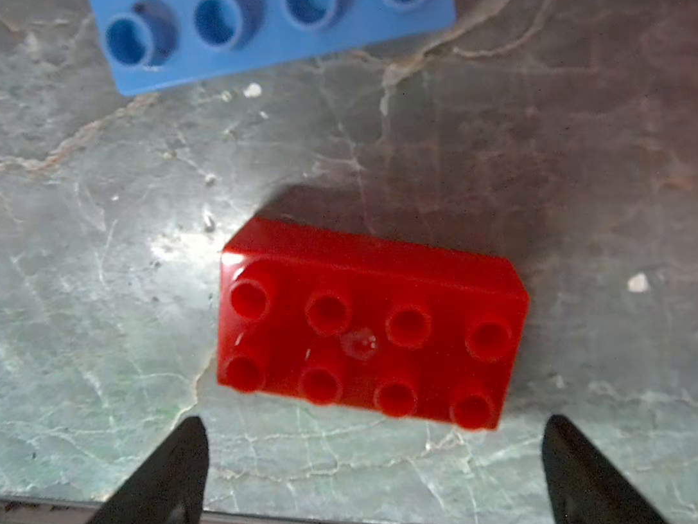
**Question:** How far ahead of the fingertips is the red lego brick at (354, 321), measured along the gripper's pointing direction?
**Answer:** Around 0.8 centimetres forward.

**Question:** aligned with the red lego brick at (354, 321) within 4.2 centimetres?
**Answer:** yep

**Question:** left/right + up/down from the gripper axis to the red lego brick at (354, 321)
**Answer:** Go 0.5 centimetres left and 2.6 centimetres up.

